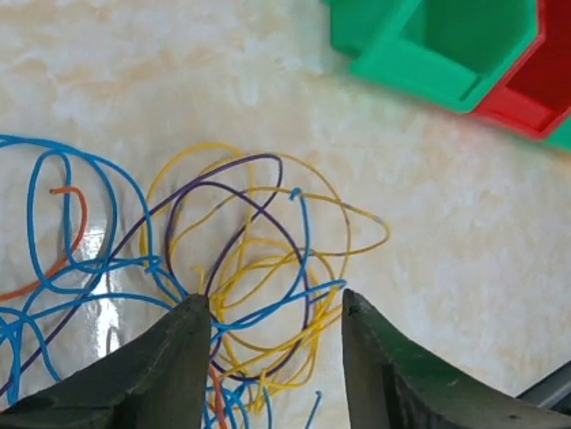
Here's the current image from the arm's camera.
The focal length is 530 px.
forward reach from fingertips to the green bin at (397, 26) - 188mm
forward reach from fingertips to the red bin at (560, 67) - 307mm
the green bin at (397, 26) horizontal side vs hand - Right
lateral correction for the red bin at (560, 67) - Right
